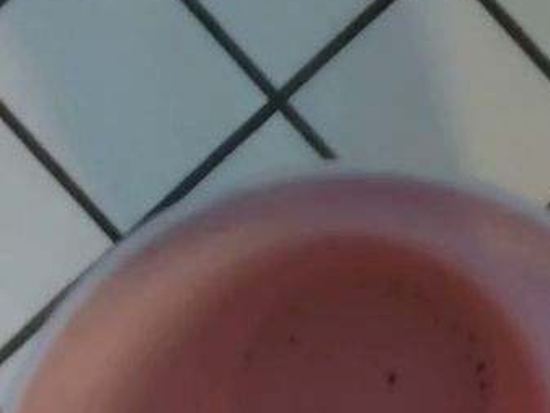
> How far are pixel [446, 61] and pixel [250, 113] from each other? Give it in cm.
They're about 3.9cm apart.
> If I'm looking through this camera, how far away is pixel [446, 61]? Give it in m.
The camera is 0.189m from pixel [446, 61].
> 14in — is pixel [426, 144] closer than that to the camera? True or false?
True
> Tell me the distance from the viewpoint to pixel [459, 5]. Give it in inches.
About 7.4in from the camera.
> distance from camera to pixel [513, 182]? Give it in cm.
Its depth is about 18.9cm.
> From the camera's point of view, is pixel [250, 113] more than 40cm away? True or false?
False
